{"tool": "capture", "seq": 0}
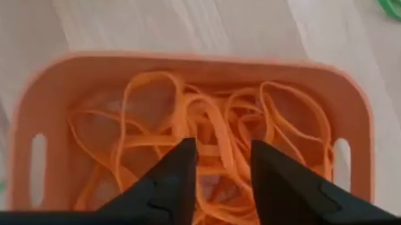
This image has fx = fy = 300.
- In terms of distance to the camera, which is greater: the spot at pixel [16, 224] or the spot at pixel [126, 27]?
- The spot at pixel [126, 27].
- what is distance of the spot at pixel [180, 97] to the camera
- 15.3 cm.
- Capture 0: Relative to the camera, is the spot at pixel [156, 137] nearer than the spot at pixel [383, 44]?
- Yes.
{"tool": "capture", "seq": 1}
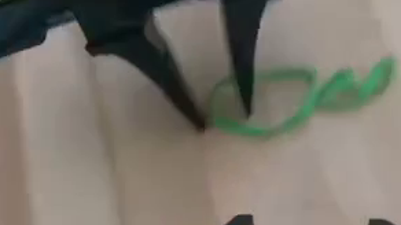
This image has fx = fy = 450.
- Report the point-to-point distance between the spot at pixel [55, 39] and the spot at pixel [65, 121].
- 6.0 cm.
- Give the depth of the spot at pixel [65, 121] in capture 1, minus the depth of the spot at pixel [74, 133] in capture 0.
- 10.8 cm.
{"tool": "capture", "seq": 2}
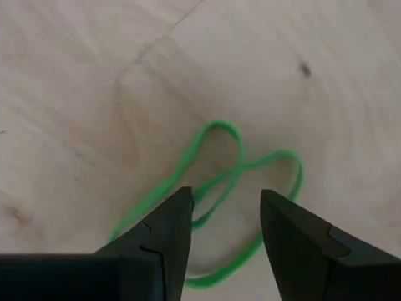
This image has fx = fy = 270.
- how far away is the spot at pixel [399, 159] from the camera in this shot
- 11.7 cm.
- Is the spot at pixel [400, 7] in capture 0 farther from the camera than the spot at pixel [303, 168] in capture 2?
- Yes.
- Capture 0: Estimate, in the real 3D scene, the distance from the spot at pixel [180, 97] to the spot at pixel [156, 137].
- 2.4 cm.
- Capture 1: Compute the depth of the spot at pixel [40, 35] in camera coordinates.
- 22.0 cm.
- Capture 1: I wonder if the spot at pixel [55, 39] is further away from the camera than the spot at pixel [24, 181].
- Yes.
